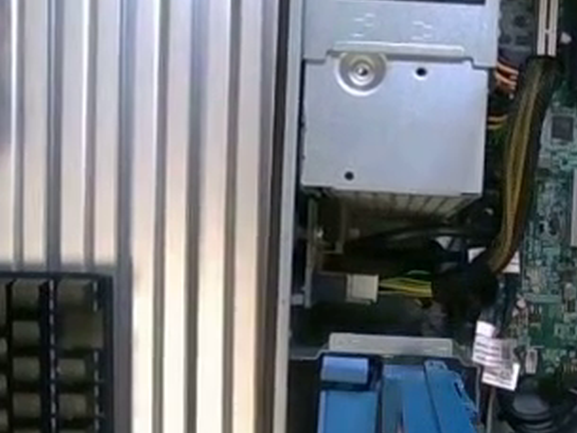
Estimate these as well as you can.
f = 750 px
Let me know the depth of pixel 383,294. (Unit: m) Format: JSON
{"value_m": 0.326}
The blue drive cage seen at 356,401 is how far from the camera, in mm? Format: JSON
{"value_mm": 264}
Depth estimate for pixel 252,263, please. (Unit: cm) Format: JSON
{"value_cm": 43.5}
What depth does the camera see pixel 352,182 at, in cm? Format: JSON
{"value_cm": 25.9}
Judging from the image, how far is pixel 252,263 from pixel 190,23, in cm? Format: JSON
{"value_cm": 14.1}
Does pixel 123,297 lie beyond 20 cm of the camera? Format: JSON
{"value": true}
